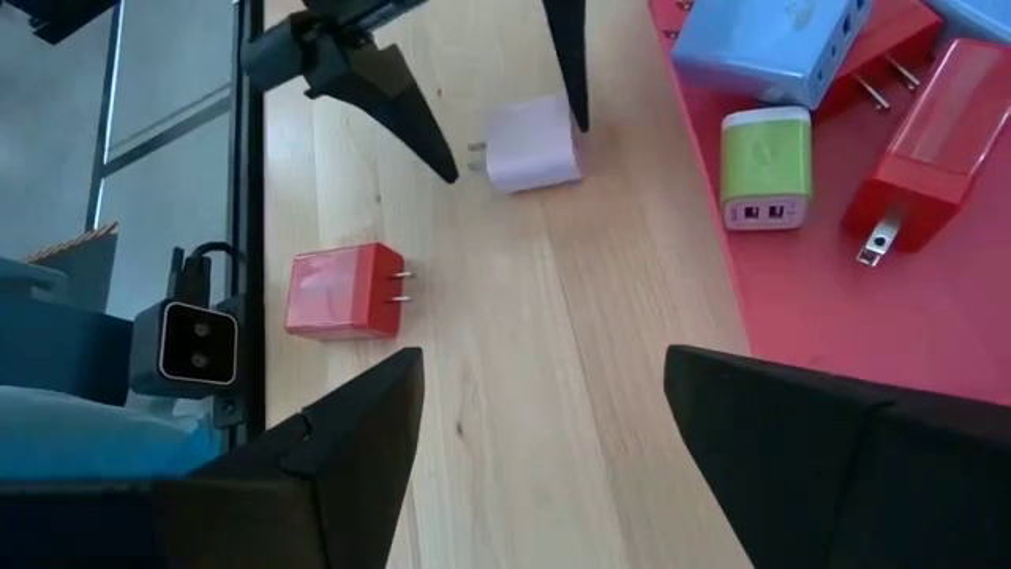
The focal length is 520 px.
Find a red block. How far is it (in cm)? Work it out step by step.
Position in the image: (345, 290)
Edge pixels: (289, 291), (402, 291)
Apparent size = 402 - 289 = 113 px
Physical size ≈ 6.1 cm
Distance from the camera = focal length · physical size / apparent size = 520 · 6.1 / 113 = 28.1 cm
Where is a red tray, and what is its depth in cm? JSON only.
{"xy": [896, 323], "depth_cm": 19.0}
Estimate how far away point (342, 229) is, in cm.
31.4
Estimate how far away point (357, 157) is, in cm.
32.7
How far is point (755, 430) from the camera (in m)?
0.075
